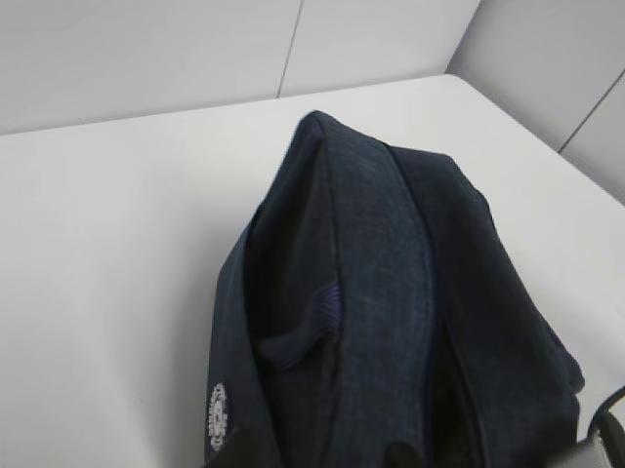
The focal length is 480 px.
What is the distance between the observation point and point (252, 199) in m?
0.452

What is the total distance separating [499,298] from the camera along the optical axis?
23.0 centimetres

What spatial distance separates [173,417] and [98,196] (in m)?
0.196

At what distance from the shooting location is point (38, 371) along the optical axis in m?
0.297

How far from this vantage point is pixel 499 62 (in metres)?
0.733

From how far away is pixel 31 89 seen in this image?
414mm

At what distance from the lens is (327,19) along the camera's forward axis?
558 mm

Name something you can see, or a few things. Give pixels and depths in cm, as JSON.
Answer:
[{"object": "bag", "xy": [391, 293], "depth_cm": 19.9}]

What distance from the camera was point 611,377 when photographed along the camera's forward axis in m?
0.432

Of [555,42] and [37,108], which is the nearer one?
[37,108]

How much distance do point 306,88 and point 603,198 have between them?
41.8 cm

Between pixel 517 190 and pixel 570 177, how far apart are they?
0.384ft

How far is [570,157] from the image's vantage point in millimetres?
695

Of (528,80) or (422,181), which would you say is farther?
(528,80)

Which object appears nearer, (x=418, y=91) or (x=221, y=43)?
(x=221, y=43)

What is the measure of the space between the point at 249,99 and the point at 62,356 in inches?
14.25

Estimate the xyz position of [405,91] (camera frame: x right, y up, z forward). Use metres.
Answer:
(0.133, 0.181, 0.685)

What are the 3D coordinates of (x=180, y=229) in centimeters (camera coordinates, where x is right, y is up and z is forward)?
(-11.1, -1.0, 40.4)
